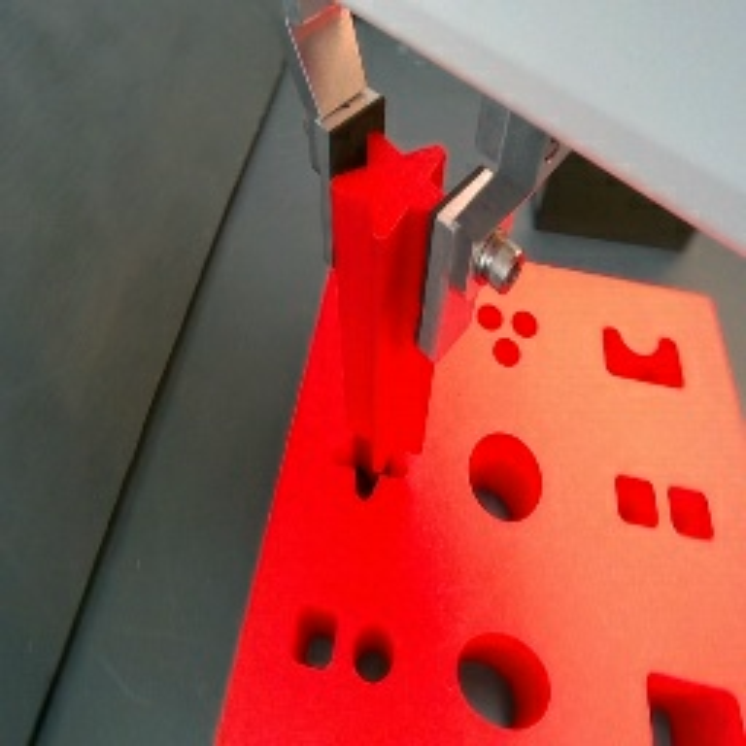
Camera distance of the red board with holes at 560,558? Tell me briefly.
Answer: I'd say 20.5 centimeters.
